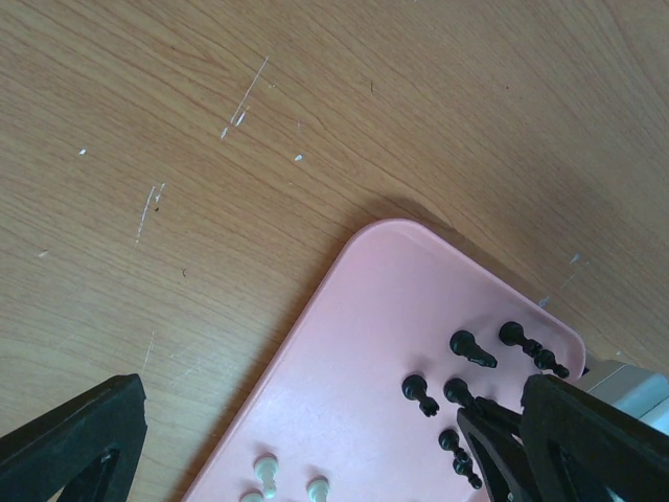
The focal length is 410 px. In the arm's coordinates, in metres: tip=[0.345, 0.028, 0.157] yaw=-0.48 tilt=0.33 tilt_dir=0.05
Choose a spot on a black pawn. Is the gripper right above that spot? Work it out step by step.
Black pawn: at (414, 386)
Going straight down, the gripper lands at: (259, 249)
Error right in the image ≈ 0.097 m
Error up in the image ≈ -0.100 m
Image right, in the arm's axes = (cos(yaw), sin(yaw)) = (cos(-0.48), sin(-0.48)) = (0.887, -0.462)
Image up, in the arm's axes = (-sin(yaw), cos(yaw)) = (0.462, 0.887)
Move = error right × image right + error up × image up = 0.097 × (0.887, -0.462) + (-0.100) × (0.462, 0.887) = (0.040, -0.134) m
Goal = tip + move = (0.345, 0.028) + (0.040, -0.134) = (0.385, -0.106) m
Length of the move = √(0.040² + (-0.134)²) = 0.140 m
Lined up (within 0.02 m)? 0.140 ≥ 0.02, so no
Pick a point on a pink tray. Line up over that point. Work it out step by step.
Pink tray: at (328, 410)
Going straight down, the gripper lands at: (259, 249)
Error right in the image ≈ 0.039 m
Error up in the image ≈ -0.112 m
Image right, in the arm's axes = (cos(yaw), sin(yaw)) = (cos(-0.48), sin(-0.48)) = (0.887, -0.462)
Image up, in the arm's axes = (-sin(yaw), cos(yaw)) = (0.462, 0.887)
Move = error right × image right + error up × image up = 0.039 × (0.887, -0.462) + (-0.112) × (0.462, 0.887) = (-0.017, -0.117) m
Goal = tip + move = (0.345, 0.028) + (-0.017, -0.117) = (0.328, -0.089) m
Length of the move = √((-0.017)² + (-0.117)²) = 0.118 m
Lined up already (within 0.02 m)? 0.118 ≥ 0.02, so no
